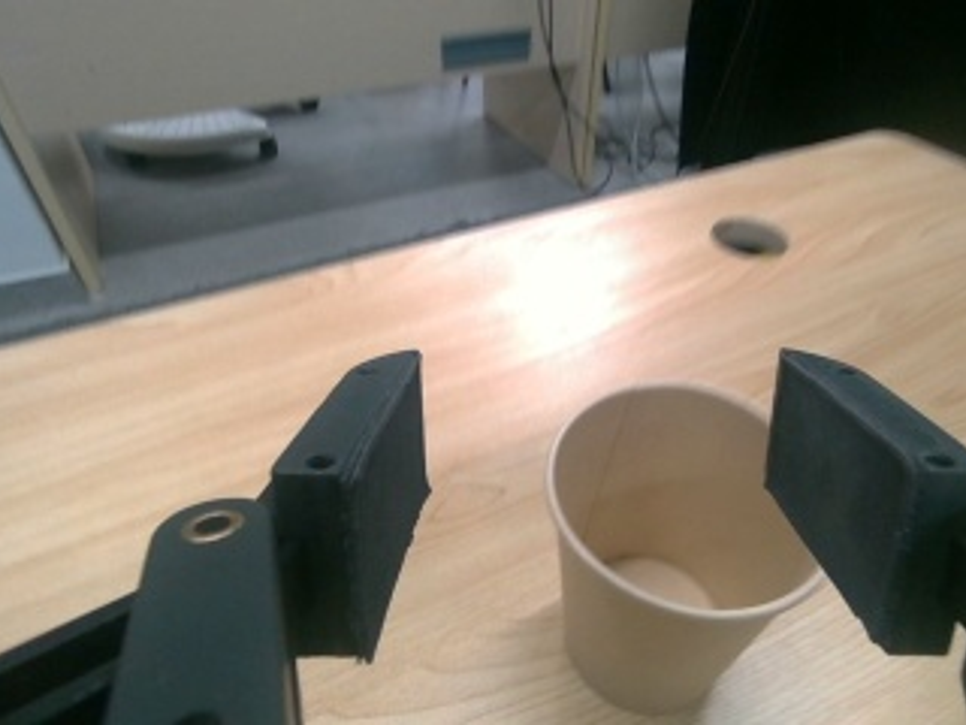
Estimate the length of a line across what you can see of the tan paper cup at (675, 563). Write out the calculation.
Actual size ≈ 8.2 cm
Endpoints: (613, 394), (718, 677)
Size in pixels = √((718 - 613)² + (677 - 394)²) = 302 px
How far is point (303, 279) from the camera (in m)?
0.37
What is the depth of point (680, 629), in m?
0.15
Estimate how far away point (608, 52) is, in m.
1.56
